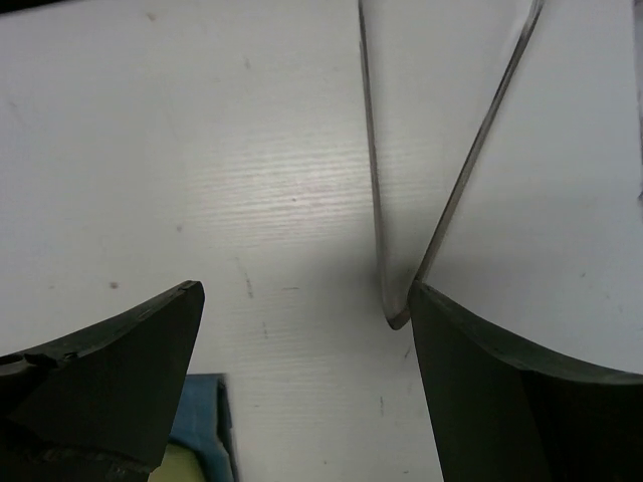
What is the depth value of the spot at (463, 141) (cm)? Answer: It's roughly 27.0 cm from the lens.
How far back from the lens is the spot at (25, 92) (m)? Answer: Roughly 0.308 m.
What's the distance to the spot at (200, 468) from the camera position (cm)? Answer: Estimated at 30.2 cm.
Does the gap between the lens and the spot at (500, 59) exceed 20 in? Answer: no
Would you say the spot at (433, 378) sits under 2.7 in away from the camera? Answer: no
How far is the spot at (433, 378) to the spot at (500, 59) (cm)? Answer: It's about 23.4 cm.
